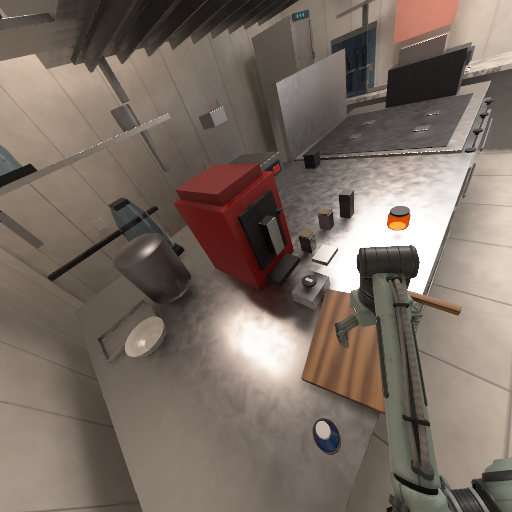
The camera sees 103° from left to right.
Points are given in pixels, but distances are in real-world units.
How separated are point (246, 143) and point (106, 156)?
2.354 meters

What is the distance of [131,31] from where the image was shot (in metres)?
1.258

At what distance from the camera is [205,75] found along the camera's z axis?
118.87 inches

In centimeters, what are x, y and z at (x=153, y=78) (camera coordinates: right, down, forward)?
(-129.8, -224.8, 257.7)

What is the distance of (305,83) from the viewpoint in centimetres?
189.8

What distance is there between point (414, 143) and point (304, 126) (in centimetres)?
99.6

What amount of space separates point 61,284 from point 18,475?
2.416m

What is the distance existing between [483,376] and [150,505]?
1.722 m

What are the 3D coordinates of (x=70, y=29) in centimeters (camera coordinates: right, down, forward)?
(-97.0, -118.4, 106.3)

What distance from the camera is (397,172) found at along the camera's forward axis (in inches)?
52.88

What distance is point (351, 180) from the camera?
4.772ft

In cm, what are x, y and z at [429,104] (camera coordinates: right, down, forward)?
(166.5, -145.4, 195.2)

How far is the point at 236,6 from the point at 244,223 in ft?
5.841

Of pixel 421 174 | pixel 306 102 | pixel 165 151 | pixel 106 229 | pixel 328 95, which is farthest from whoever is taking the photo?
pixel 165 151

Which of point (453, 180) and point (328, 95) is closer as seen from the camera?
point (453, 180)

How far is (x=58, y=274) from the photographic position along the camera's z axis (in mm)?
1237

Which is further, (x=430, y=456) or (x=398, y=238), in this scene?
(x=398, y=238)

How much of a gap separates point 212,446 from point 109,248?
112.40 inches

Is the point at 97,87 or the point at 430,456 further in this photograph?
the point at 97,87

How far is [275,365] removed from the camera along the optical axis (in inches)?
28.31

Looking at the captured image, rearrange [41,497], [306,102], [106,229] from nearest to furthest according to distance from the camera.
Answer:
[41,497] < [306,102] < [106,229]

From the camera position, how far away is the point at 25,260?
2.181 metres

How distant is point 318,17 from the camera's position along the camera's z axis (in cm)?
341.3
